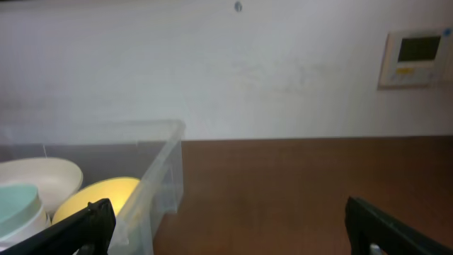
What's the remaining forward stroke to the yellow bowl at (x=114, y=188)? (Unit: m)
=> about 0.209 m
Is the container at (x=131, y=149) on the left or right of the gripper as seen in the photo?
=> left
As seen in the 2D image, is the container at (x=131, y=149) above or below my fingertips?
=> above
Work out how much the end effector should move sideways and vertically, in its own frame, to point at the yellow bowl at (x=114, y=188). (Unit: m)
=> left by 0.172 m / down by 0.163 m
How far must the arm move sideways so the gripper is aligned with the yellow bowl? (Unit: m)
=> left by 0.172 m
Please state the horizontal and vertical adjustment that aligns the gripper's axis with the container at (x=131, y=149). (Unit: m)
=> left by 0.180 m / down by 0.149 m
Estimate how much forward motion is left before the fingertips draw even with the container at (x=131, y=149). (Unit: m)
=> about 0.306 m
